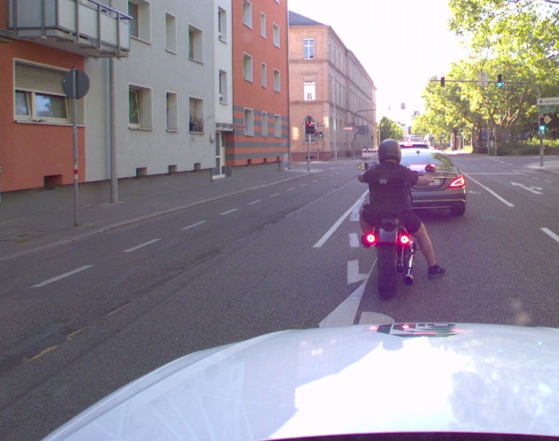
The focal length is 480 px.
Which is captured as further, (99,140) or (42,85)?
(99,140)

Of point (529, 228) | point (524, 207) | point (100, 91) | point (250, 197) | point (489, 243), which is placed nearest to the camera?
point (489, 243)

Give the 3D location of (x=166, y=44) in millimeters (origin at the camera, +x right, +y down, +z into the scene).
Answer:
(-3824, -6206, 17913)

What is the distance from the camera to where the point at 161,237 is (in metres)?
9.77

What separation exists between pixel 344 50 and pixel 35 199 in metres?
50.1

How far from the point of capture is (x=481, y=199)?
12106mm

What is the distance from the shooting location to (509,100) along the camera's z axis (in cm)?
5292

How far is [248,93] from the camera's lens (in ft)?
81.5

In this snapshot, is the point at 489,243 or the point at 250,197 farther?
the point at 250,197

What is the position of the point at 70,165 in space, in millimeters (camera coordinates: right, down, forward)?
(-4860, -1446, 13493)

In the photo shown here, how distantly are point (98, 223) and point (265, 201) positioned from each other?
4.60m

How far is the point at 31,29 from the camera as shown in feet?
36.7

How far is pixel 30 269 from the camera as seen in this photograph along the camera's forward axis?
796cm

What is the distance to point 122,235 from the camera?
10.4 metres

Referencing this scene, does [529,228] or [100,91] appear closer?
[529,228]

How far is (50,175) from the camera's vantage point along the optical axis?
12957 millimetres

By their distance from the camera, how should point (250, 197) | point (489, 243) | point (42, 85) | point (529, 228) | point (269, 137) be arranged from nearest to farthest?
point (489, 243)
point (529, 228)
point (42, 85)
point (250, 197)
point (269, 137)

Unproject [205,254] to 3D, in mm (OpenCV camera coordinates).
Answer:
(-989, 463, 7927)

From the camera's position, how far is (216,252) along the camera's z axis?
7.92 metres

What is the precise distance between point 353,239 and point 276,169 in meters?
22.8

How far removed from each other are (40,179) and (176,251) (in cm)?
581

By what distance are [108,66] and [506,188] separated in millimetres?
12496

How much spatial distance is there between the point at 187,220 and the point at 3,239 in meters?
3.13
